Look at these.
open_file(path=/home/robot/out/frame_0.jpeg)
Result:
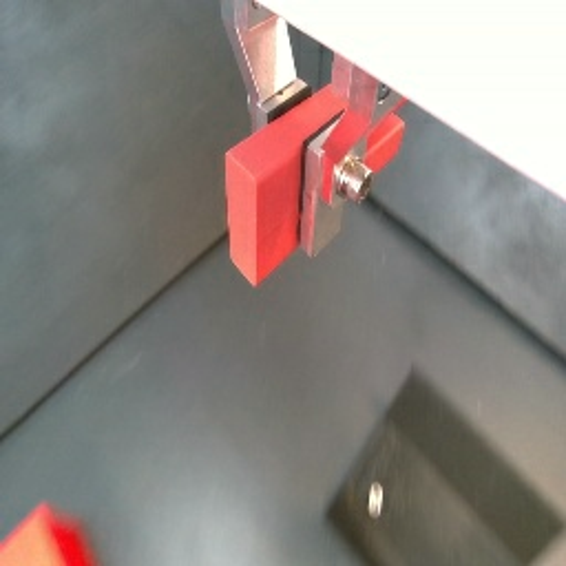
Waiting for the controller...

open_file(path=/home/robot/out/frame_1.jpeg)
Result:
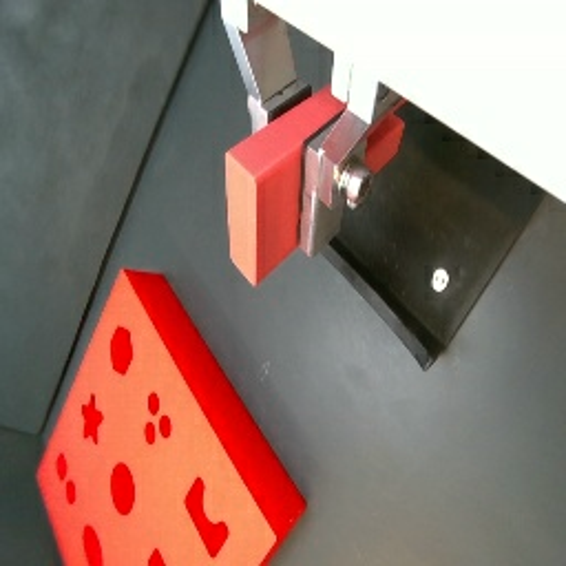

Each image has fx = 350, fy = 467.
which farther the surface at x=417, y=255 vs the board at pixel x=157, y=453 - The board at pixel x=157, y=453.
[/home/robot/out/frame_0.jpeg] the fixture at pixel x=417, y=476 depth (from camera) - 26 centimetres.
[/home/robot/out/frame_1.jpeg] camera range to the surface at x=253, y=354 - 31 centimetres.
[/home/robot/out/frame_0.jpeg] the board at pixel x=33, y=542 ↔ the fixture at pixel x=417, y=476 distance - 26 centimetres.
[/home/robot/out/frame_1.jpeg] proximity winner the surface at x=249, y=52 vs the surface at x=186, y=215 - The surface at x=249, y=52.
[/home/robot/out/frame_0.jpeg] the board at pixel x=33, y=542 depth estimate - 20 centimetres.
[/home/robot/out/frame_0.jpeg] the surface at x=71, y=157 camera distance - 28 centimetres.
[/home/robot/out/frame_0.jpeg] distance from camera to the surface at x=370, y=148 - 15 centimetres.
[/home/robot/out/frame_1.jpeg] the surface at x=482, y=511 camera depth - 22 centimetres.
